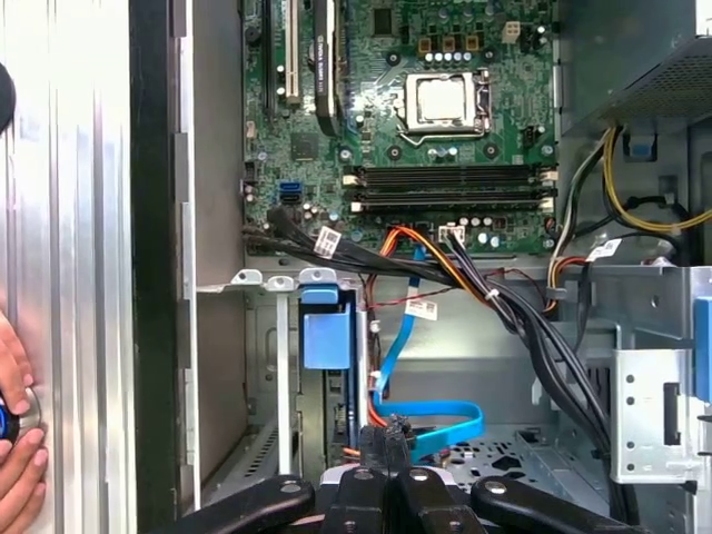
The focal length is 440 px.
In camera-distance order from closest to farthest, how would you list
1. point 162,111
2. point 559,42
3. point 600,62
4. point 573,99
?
point 162,111, point 600,62, point 573,99, point 559,42

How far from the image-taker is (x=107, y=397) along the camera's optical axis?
378 millimetres

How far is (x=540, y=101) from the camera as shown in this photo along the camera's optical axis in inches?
13.39

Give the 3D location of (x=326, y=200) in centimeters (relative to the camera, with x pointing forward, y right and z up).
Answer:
(34.7, -2.2, 5.7)

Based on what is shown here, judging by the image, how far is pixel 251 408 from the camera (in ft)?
1.188

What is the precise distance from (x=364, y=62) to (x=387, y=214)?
0.401 feet

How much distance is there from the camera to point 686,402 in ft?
0.642

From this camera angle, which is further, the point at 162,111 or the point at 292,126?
the point at 292,126

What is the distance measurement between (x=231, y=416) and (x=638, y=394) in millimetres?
249

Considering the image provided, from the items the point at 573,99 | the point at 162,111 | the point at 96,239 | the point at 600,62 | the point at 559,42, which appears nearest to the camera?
the point at 162,111

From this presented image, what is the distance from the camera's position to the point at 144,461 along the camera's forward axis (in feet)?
0.639

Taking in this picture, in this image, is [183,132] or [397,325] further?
[397,325]

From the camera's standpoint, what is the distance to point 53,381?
0.379 m

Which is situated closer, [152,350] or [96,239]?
[152,350]

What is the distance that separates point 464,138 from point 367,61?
0.321 feet

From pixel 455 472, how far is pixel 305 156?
256 millimetres

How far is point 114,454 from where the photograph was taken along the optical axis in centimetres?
38.0

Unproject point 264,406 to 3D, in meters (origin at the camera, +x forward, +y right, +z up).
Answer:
(0.363, -0.074, -0.110)

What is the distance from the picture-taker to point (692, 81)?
24.8cm

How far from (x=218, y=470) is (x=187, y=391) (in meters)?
0.100

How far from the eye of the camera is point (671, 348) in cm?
20.3

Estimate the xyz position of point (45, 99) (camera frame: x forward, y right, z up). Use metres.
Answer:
(0.377, -0.267, 0.150)

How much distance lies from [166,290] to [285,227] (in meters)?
0.115
